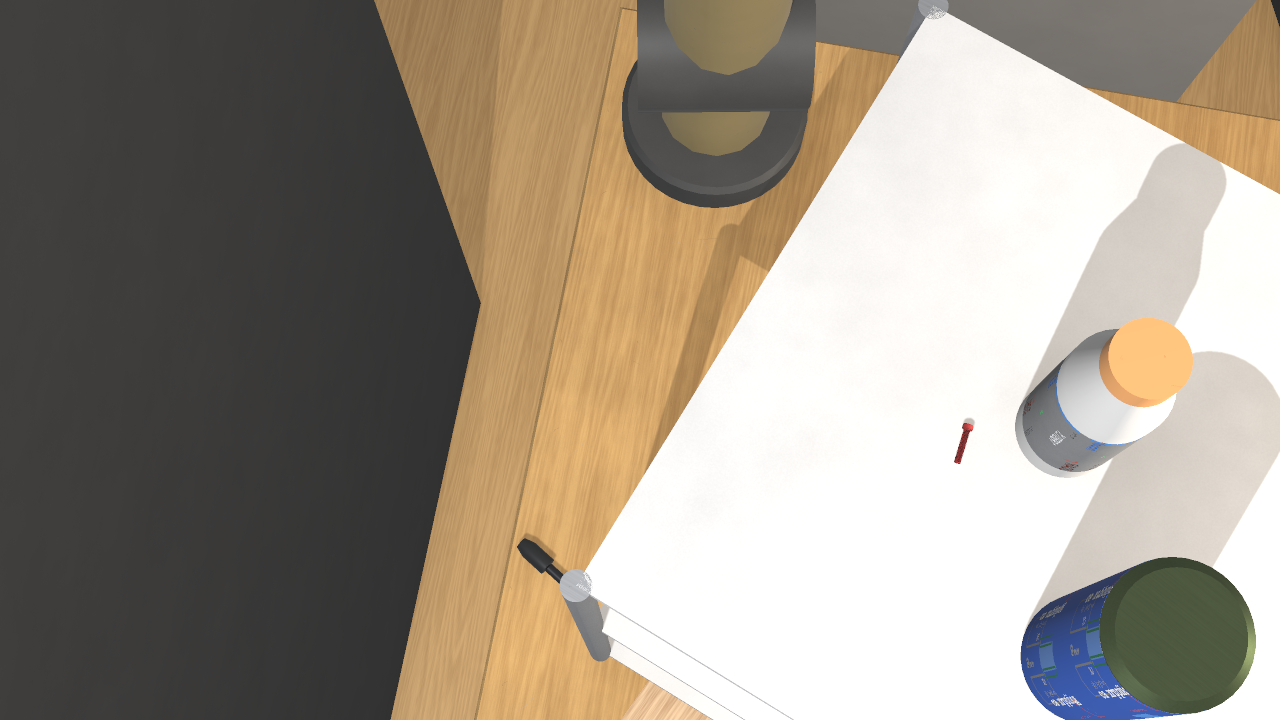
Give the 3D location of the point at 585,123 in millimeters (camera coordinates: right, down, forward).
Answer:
(-70, -305, 2180)

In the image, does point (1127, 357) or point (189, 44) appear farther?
point (189, 44)

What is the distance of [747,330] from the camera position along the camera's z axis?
2.415ft

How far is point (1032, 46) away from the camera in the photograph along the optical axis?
1646mm

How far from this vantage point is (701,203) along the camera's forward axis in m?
1.15

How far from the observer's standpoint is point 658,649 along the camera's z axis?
2.928ft

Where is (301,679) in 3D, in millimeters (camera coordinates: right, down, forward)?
(-294, 278, 1469)

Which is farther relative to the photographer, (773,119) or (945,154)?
(773,119)

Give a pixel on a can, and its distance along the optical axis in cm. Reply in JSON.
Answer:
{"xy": [1141, 644], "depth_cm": 57.1}

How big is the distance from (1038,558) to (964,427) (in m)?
0.06

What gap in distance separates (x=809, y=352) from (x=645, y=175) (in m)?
0.45

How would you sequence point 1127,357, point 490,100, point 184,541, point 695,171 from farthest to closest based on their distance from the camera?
point 490,100, point 695,171, point 184,541, point 1127,357

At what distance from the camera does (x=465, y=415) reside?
209.0cm

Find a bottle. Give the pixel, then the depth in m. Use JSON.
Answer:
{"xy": [1103, 397], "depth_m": 0.619}

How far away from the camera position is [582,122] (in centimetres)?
218.1

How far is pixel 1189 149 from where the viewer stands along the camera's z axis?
2.478 ft

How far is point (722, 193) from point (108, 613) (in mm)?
472

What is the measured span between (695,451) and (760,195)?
46.3cm

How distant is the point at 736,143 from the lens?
3.670 feet
